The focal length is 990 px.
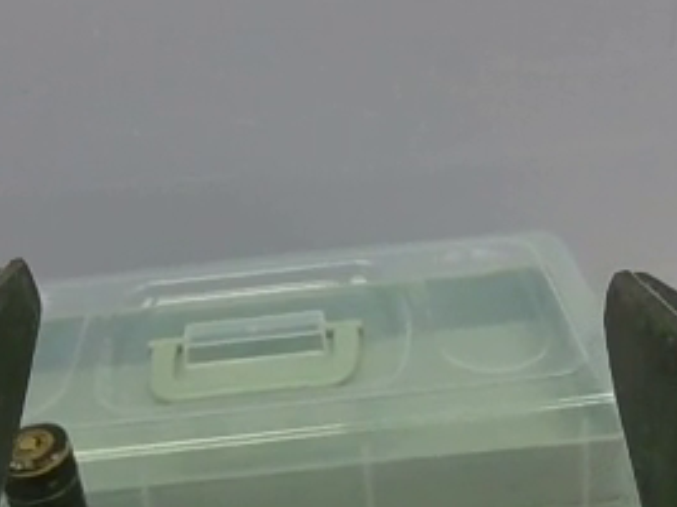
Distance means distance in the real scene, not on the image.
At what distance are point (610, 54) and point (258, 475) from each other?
369mm

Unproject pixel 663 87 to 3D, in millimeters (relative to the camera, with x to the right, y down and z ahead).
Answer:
(225, -116, 673)

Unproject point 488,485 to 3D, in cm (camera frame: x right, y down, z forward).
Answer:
(7.6, 11.6, 50.8)

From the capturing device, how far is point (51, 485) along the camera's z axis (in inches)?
15.52

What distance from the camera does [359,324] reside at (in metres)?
0.571

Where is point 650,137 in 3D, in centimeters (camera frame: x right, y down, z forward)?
(22.1, -8.2, 69.1)

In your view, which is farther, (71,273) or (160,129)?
(71,273)

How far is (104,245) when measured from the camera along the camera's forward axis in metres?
0.725

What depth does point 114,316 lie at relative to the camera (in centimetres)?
60.2

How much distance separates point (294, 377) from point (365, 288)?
9.0cm

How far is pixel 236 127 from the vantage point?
68.3cm

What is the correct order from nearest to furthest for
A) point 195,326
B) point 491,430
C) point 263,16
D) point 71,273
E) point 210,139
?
1. point 491,430
2. point 195,326
3. point 263,16
4. point 210,139
5. point 71,273

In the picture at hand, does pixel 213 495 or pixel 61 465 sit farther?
pixel 213 495

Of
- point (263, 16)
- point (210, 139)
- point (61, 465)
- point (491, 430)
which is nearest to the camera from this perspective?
point (61, 465)

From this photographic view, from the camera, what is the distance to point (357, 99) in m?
0.675

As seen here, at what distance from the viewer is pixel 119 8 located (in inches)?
25.26

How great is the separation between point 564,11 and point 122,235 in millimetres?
349

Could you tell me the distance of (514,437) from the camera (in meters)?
0.499

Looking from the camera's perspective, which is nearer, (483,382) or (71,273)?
(483,382)

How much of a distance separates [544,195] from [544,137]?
4.5 centimetres

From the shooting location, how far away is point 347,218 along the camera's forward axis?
0.717 m

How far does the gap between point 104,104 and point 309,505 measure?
317 millimetres

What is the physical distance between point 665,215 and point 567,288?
16.6cm
